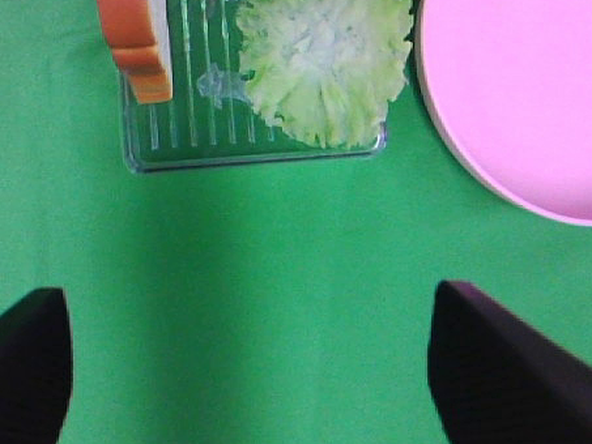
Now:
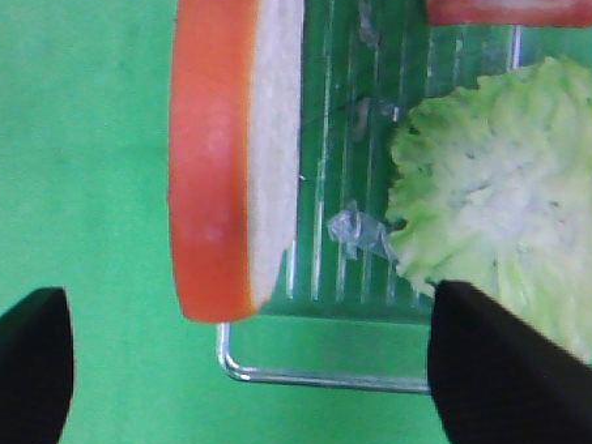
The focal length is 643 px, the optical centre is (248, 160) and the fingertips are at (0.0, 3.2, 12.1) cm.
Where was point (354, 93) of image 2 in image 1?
out of view
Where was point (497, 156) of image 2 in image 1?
[309, 13]
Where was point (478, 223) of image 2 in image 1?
[305, 65]
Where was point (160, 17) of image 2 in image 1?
out of view
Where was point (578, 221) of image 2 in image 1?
[363, 29]
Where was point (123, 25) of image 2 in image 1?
out of view
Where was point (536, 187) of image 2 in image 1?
[336, 23]
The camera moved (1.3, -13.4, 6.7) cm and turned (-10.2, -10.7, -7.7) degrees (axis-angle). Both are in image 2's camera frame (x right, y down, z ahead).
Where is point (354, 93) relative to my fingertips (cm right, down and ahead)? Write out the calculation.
Match in image 1: out of view, so can't triangulate
Depth ≈ 27.5 cm
Right of the camera = (x - centre x) * depth / focal length = (354 - 248) * 27.5 / 643 = 4.5 cm
Down from the camera = (y - centre y) * depth / focal length = (93 - 160) * 27.5 / 643 = -2.9 cm
Offset = (right, down, depth) - fingertips = (4.5, -2.9, 27.5) - (0.0, 3.2, 12.1) = (4.5, -6.1, 15.4) cm
Between the fingers? no
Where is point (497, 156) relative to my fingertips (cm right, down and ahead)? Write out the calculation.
Match in image 1: (309, 13)
Lens distortion: small
Corrected for the turn = (309, 13) rotated by (10.2, 10.7, 7.7) degrees = (471, -103)
Parallax in y = -103 - 156 = -259 px
Pixels from centre = -103 - 160 = -263 px
Depth = (focal length * move down - pixels from centre * move ahead) / parallax = (643 * (-13.4) - (-263) * 6.7) / (-259) = (-8616.2 - (-1762.1)) / (-259) = -6854.1 / (-259) = 26.5 cm
Right of the camera = (x - centre x) * depth / focal length = (497 - 248) * 26.5 / 643 = 10.3 cm
Down from the camera = (y - centre y) * depth / focal length = (156 - 160) * 26.5 / 643 = -0.2 cm
Offset = (right, down, depth) - fingertips = (10.3, -0.2, 26.5) - (0.0, 3.2, 12.1) = (10.3, -3.4, 14.4) cm
Between the fingers? no
